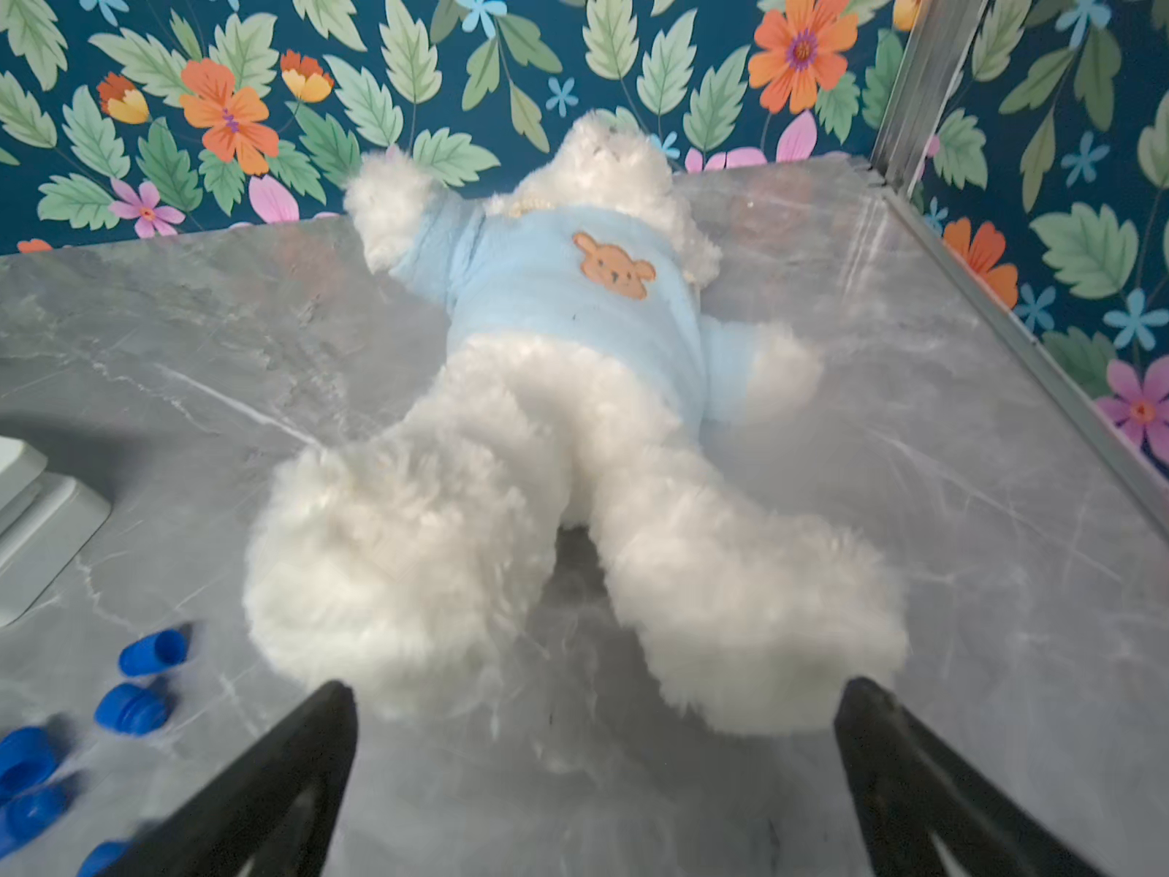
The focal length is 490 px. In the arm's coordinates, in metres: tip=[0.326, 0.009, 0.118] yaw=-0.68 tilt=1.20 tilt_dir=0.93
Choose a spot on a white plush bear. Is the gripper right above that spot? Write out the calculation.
White plush bear: pixel (564, 425)
Spot straight below the gripper: (616, 798)
Error right in the image ≈ -0.009 m
Error up in the image ≈ 0.089 m
Image right, in the arm's axes = (cos(yaw), sin(yaw)) = (cos(-0.68), sin(-0.68)) = (0.778, -0.629)
Image up, in the arm's axes = (-sin(yaw), cos(yaw)) = (0.629, 0.778)
Move = error right * image right + error up * image up = -0.009 * (0.778, -0.629) + 0.089 * (0.629, 0.778) = (0.049, 0.075) m
New position = tip + move = (0.326, 0.009) + (0.049, 0.075) = (0.375, 0.084) m
Length of the move = sqrt(0.049^2 + 0.075^2) = 0.090 m
Lined up (within 0.02 m)? 0.090 >= 0.02, so no
